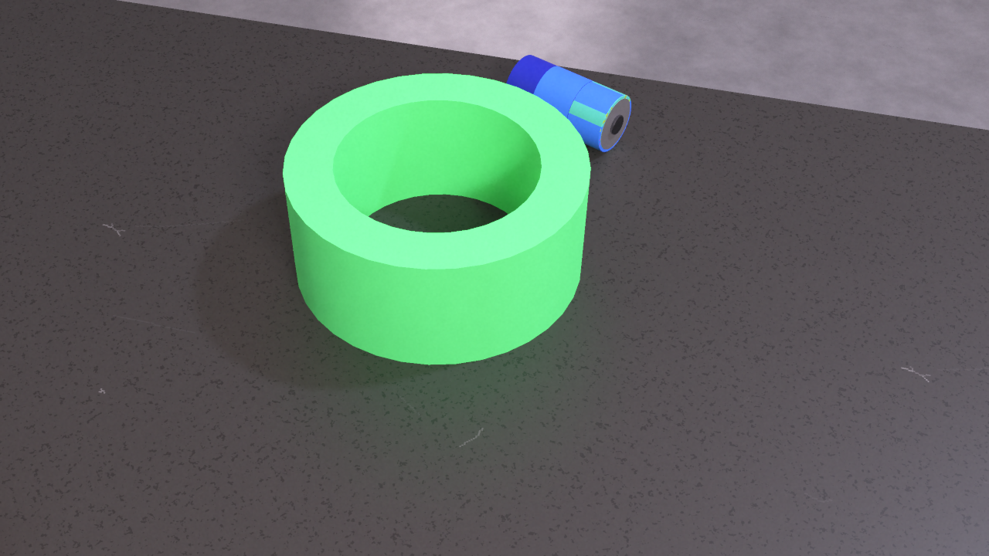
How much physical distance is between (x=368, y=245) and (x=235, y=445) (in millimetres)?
81

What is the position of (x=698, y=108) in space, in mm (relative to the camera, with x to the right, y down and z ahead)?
(92, -77, 541)

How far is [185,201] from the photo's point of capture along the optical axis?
48.9 cm

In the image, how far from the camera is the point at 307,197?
16.52 inches

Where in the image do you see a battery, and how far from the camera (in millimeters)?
(576,100), 505 millimeters

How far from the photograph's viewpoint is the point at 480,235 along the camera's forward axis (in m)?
0.407

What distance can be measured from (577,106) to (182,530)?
0.784 ft

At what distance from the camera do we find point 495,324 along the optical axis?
421 millimetres

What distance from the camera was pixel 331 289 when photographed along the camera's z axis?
0.421m

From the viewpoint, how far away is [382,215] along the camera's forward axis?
0.486 metres

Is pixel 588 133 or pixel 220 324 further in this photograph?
pixel 588 133

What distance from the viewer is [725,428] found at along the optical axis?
411 millimetres

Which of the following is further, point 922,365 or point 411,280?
point 922,365

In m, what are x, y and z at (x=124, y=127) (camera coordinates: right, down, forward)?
(-0.162, -0.066, 0.523)

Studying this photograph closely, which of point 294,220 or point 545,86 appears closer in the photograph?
point 294,220

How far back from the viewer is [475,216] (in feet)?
1.594

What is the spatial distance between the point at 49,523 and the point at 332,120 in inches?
6.89

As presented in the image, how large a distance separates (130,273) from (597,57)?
1.364 m
